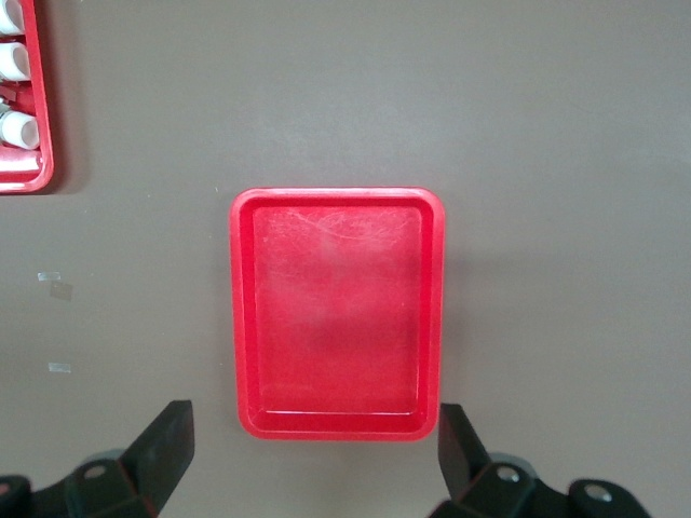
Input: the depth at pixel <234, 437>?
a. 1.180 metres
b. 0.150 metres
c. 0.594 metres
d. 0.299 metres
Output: c
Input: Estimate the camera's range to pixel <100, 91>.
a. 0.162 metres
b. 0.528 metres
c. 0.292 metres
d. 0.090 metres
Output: b
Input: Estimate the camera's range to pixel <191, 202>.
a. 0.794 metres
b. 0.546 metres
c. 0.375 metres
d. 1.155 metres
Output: b
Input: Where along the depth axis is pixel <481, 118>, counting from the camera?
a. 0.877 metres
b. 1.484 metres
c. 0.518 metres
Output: c
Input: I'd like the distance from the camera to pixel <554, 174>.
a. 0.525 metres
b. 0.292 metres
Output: a
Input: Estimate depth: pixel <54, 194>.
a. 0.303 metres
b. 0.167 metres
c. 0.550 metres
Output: c
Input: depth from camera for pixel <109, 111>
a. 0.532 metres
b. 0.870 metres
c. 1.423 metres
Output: a
